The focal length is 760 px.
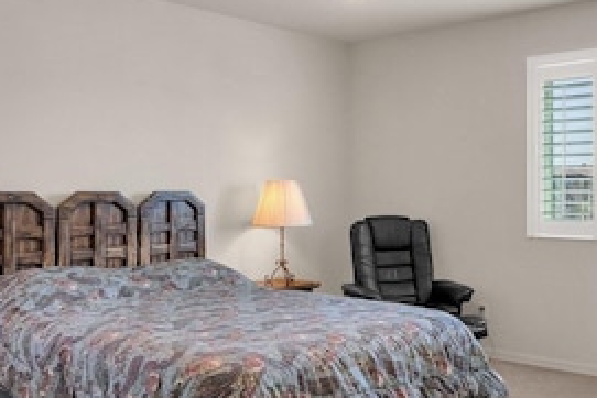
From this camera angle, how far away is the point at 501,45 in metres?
5.75

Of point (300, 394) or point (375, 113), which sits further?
point (375, 113)

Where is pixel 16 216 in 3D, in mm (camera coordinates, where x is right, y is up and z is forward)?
(-1665, -107, 4571)

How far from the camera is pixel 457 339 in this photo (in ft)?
12.6

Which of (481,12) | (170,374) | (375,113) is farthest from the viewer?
(375,113)

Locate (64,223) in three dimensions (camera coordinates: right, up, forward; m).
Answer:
(-1.44, -0.15, 4.75)

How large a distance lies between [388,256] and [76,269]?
2.38 m

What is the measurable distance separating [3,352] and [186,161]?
6.88 ft

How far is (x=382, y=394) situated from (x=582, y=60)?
3177 mm

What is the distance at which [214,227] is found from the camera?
18.8 ft

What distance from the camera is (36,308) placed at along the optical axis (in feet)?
13.0

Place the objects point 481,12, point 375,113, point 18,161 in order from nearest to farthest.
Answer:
1. point 18,161
2. point 481,12
3. point 375,113

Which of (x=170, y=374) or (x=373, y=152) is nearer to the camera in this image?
(x=170, y=374)

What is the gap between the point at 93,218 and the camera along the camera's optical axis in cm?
491

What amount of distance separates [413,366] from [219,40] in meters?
3.20

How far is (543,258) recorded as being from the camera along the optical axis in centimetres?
554

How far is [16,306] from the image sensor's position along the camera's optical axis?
399 centimetres

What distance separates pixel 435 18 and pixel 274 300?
8.72 ft

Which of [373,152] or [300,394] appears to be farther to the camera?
[373,152]

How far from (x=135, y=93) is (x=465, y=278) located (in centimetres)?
289

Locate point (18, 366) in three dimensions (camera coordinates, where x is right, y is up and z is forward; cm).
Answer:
(-134, -80, 369)

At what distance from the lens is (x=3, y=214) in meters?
4.53

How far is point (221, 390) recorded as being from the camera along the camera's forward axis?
277 cm
